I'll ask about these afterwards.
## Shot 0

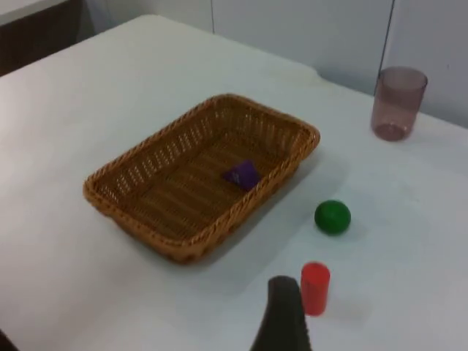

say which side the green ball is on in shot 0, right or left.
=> right
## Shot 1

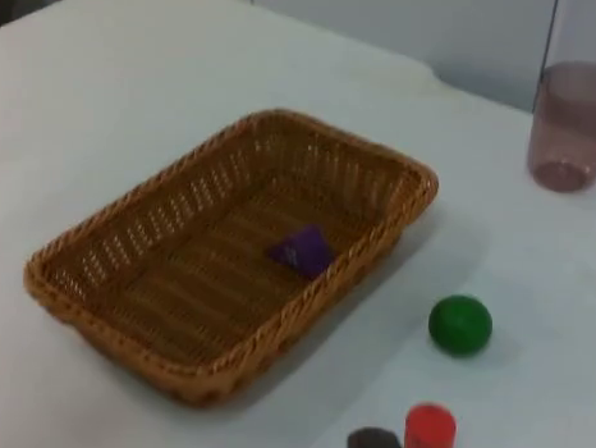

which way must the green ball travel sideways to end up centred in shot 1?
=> left
